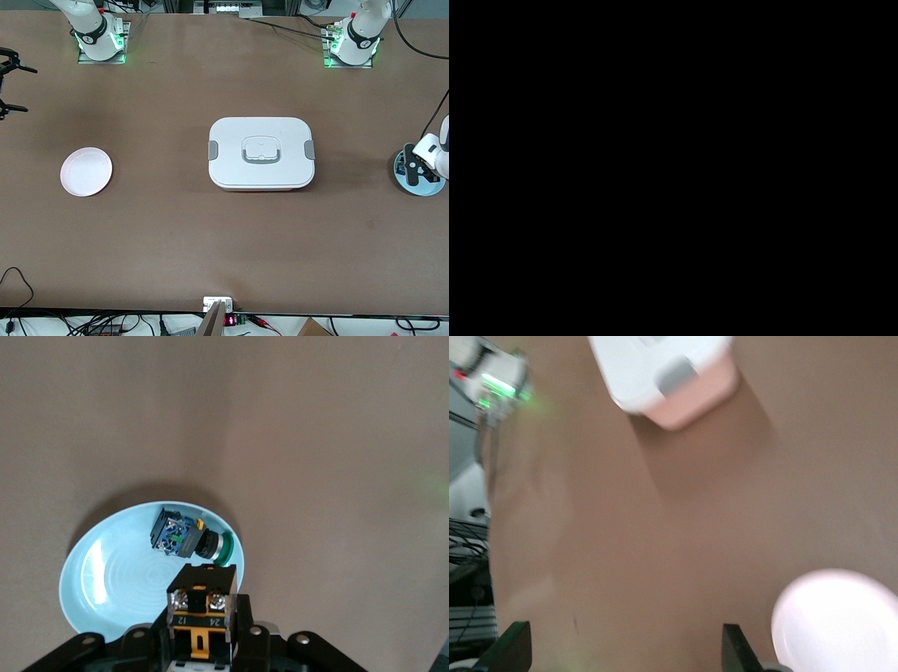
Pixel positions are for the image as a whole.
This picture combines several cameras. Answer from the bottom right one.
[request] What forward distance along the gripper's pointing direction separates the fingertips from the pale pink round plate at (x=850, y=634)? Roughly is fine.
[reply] Close to 28 cm.
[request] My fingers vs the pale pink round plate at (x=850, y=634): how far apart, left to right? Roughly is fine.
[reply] 30 cm right, approximately.
